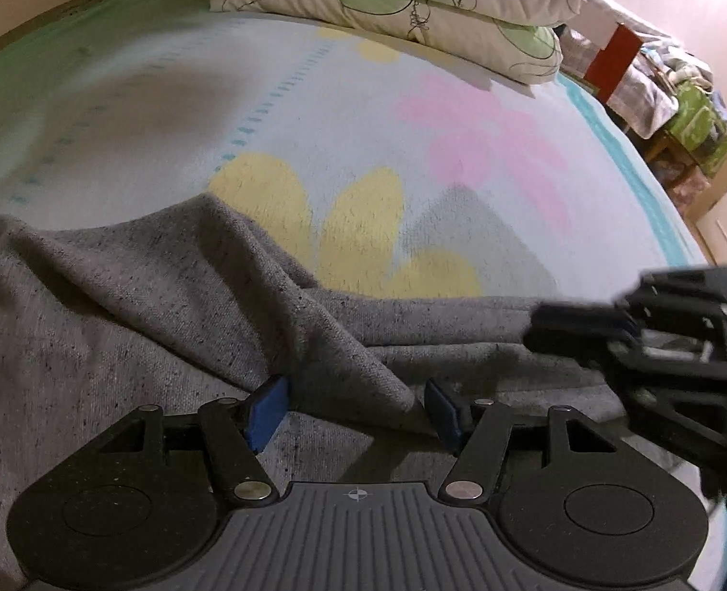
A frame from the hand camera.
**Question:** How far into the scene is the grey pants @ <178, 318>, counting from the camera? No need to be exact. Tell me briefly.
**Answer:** About 138 millimetres from the camera.

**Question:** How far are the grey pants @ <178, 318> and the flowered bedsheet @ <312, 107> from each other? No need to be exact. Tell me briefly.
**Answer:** Close to 238 millimetres.

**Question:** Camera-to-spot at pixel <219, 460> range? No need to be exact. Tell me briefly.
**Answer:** Maybe 71 millimetres.

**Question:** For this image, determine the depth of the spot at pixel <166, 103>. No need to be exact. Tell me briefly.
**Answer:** Looks like 248 millimetres.

